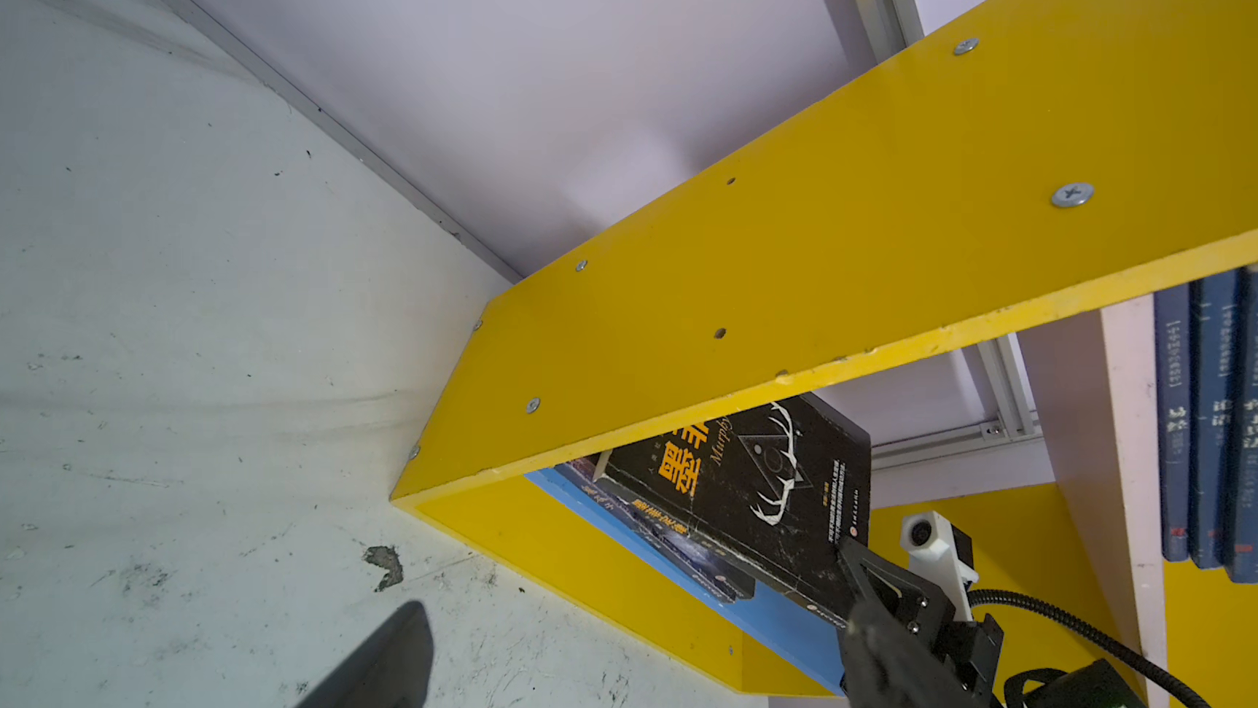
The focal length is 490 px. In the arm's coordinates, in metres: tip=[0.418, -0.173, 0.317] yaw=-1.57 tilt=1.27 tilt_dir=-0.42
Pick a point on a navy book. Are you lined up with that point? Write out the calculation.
Navy book: pixel (1214, 293)
Going straight down, the gripper lands at: (160, 683)
Gap right in the image ≈ 0.103 m
Gap up in the image ≈ 0.081 m
Image right, in the arm's axes = (cos(yaw), sin(yaw)) = (cos(-1.57), sin(-1.57)) = (0.001, -1.000)
Image up, in the arm's axes = (-sin(yaw), cos(yaw)) = (1.000, 0.001)
Move = gap right × image right + gap up × image up = 0.103 × (0.001, -1.000) + 0.081 × (1.000, 0.001) = (0.081, -0.103) m
Goal = tip + move = (0.418, -0.173) + (0.081, -0.103) = (0.499, -0.276) m
Length of the move = √(0.081² + (-0.103)²) = 0.131 m
Lined up (within 0.02 m)? 0.131 ≥ 0.02, so no
